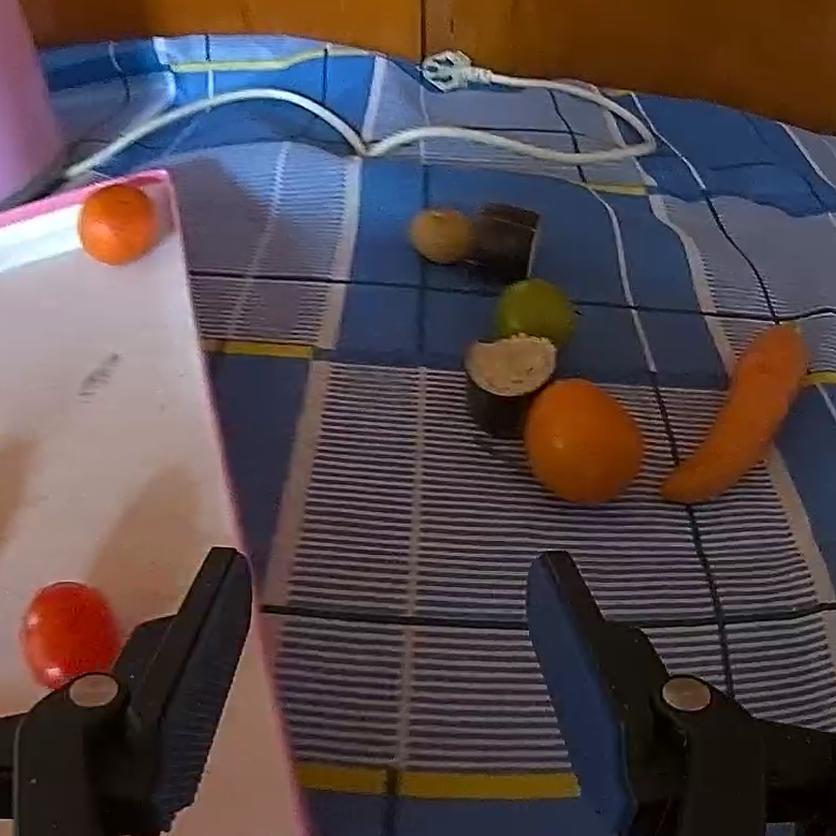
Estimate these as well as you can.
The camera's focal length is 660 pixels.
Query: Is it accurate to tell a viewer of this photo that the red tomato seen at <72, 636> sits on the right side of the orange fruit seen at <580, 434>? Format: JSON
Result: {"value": "no"}
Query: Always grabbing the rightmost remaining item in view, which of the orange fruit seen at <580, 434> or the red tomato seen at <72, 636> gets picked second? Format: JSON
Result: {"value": "the red tomato"}
